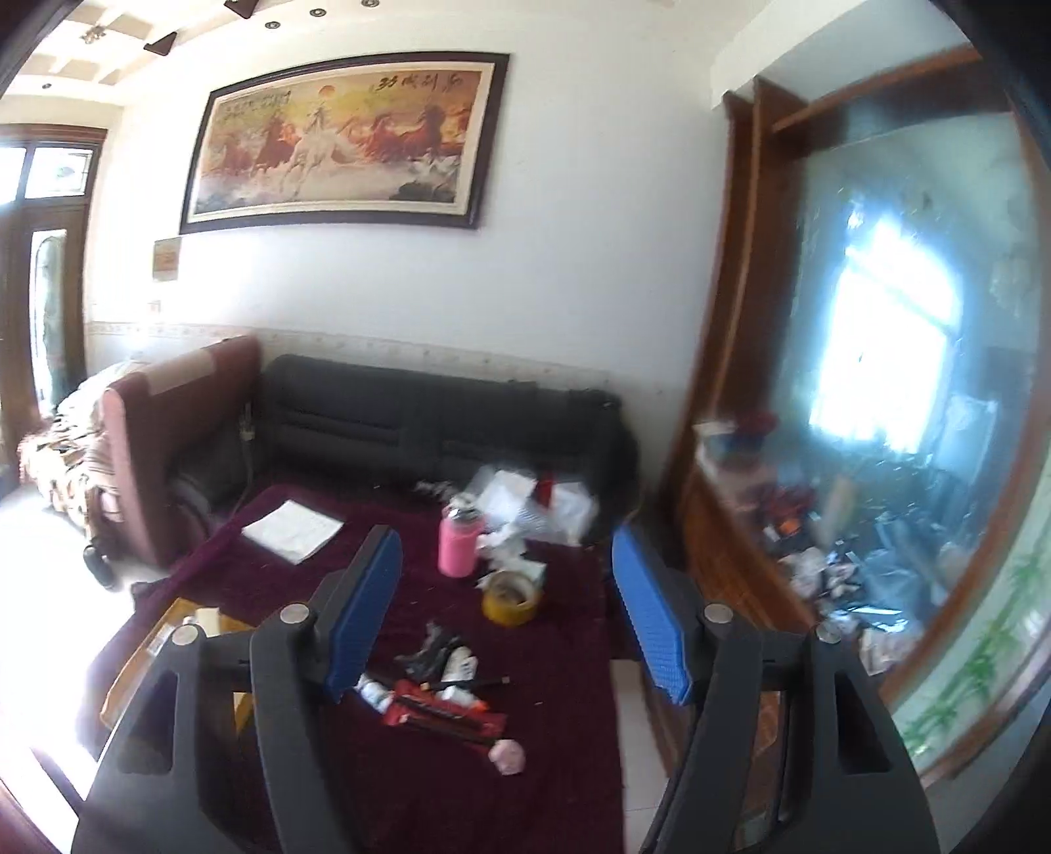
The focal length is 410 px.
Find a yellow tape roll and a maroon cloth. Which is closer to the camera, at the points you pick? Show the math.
Yellow tape roll: at (510, 598), depth: about 73.7 cm
Maroon cloth: at (559, 776), depth: about 42.8 cm
Compare the depths: 42.8 < 73.7
Closer: maroon cloth
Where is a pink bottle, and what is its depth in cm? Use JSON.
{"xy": [458, 546], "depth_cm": 78.7}
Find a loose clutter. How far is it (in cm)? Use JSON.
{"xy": [447, 697], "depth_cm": 51.9}
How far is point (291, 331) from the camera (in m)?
1.86
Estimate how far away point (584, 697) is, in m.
0.57
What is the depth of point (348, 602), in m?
0.08
